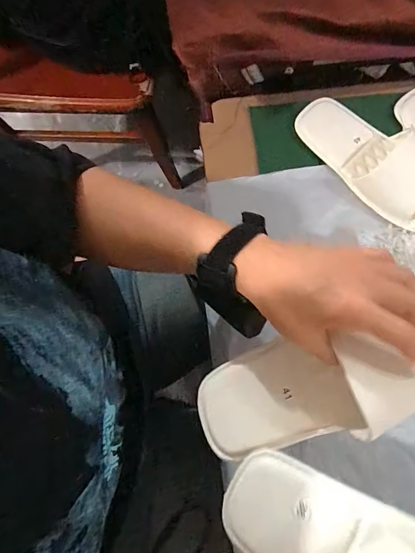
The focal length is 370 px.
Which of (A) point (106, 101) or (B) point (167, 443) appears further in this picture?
(A) point (106, 101)

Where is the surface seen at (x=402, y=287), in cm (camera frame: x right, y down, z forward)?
(14.5, 0.8, 25.9)

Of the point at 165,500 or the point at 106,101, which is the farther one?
the point at 106,101

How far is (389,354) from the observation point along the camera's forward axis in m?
0.27

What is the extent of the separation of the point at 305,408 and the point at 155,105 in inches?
31.03

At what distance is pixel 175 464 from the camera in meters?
0.52

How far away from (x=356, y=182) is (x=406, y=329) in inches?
9.42

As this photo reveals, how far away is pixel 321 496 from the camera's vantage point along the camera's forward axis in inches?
11.64

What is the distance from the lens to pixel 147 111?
88.5 centimetres

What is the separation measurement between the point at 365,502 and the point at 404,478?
0.13m

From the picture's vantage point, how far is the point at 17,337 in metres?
0.24

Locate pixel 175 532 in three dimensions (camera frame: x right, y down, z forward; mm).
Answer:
(-35, 314, 496)

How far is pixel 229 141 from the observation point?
0.47 metres

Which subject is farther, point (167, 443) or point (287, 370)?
point (167, 443)

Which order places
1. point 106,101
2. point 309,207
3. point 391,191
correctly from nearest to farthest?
point 391,191, point 309,207, point 106,101

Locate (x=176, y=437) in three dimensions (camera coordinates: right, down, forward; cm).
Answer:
(-3.8, 21.8, 53.8)

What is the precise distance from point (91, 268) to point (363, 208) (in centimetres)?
38.0

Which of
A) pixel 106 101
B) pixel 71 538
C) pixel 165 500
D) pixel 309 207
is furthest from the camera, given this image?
pixel 106 101

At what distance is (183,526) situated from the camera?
0.50 m

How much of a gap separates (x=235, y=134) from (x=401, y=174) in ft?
0.70

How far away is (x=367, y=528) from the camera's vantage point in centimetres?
28.4

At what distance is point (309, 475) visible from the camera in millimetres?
303

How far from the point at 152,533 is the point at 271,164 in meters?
0.48
